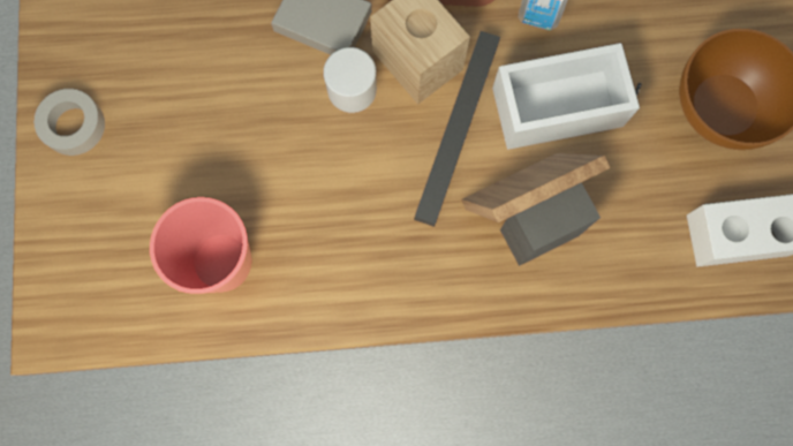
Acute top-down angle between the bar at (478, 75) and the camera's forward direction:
20°
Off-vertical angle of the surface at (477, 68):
90°
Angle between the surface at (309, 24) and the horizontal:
0°
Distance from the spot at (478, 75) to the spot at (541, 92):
58 mm
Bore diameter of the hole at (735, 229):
22 mm
